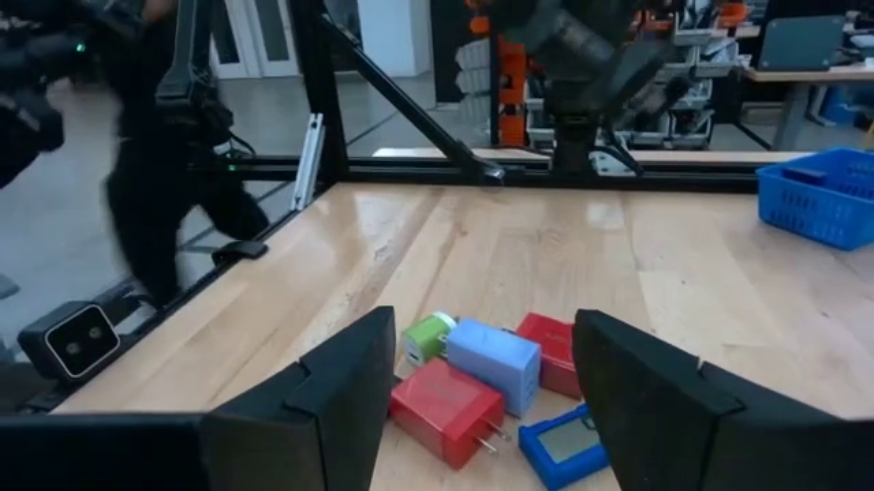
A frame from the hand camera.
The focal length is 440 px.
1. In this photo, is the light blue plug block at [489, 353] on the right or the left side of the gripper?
right
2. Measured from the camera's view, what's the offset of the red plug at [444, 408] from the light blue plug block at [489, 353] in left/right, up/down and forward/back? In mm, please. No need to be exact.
left by 28 millimetres / down by 29 millimetres / back by 14 millimetres
